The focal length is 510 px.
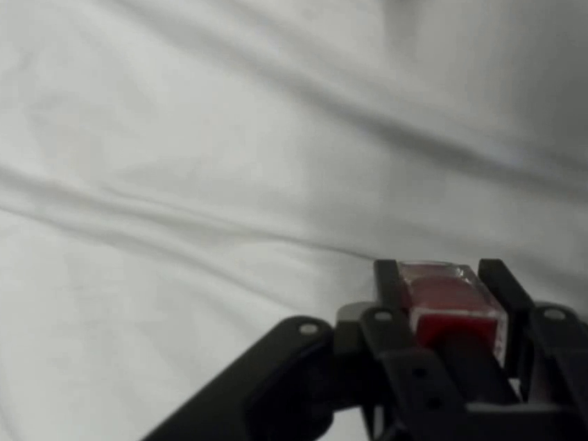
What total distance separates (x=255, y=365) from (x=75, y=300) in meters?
0.267

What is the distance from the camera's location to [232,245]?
0.972 ft

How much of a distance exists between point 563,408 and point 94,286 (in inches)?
11.76

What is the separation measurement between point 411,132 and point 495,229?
0.067 m

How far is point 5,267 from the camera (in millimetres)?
346

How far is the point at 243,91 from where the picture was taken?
272mm

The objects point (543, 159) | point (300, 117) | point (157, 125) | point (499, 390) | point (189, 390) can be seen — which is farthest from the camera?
point (189, 390)

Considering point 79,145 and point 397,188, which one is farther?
point 79,145

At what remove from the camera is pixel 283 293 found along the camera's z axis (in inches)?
11.68

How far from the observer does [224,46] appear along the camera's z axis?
0.267 metres

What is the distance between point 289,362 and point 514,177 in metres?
0.186

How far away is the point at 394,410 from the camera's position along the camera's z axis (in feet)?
0.286

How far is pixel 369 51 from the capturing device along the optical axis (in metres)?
0.250

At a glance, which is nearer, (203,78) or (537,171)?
(537,171)

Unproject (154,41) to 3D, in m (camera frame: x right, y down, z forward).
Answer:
(-0.072, -0.094, 0.277)

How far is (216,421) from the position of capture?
9.2 cm

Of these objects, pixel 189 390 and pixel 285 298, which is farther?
pixel 189 390

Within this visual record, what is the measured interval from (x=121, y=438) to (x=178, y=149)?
0.683ft

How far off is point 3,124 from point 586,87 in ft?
1.042

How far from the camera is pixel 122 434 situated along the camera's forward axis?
360mm

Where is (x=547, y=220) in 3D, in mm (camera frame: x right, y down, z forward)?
(129, 0, 248)

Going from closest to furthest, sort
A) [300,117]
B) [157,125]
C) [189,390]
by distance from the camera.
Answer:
[300,117]
[157,125]
[189,390]

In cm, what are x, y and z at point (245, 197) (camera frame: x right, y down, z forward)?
(-2.7, -1.3, 28.7)
